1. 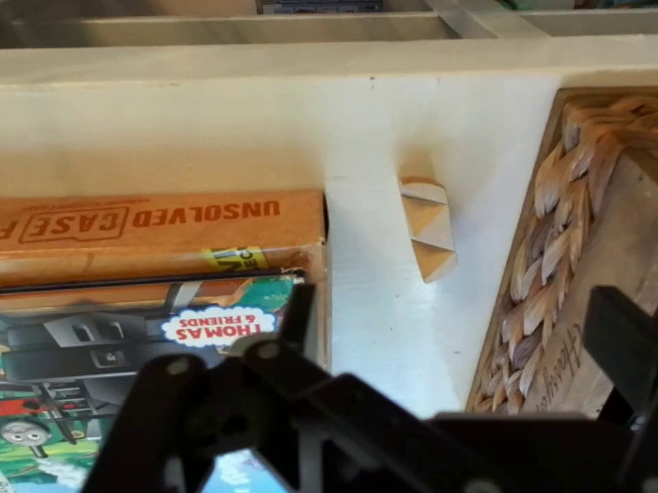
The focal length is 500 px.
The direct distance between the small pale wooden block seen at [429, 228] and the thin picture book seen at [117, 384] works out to 19.7 centimetres.
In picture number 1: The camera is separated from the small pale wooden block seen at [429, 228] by 28.6 centimetres.
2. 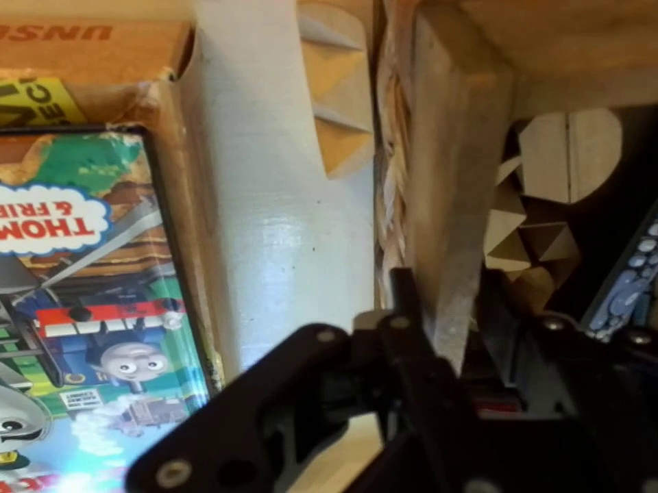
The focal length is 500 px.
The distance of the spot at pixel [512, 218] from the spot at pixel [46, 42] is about 19.3 centimetres.
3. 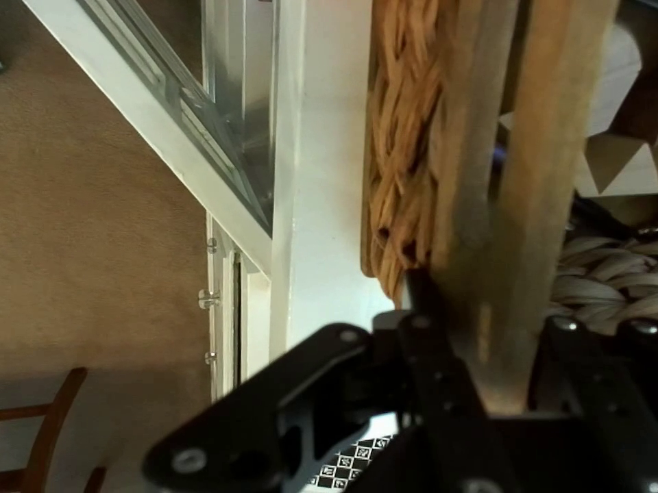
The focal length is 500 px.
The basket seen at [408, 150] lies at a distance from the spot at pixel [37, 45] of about 126.4 centimetres.
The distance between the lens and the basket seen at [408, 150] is 16.6 centimetres.
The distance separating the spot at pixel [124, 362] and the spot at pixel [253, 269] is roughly 115.4 centimetres.
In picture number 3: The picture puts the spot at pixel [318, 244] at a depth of 32.6 centimetres.
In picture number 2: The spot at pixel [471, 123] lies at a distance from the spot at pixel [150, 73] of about 10.1 centimetres.
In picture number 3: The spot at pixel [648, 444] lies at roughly 7.5 centimetres from the camera.
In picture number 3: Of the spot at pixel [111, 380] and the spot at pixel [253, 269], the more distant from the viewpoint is the spot at pixel [111, 380].
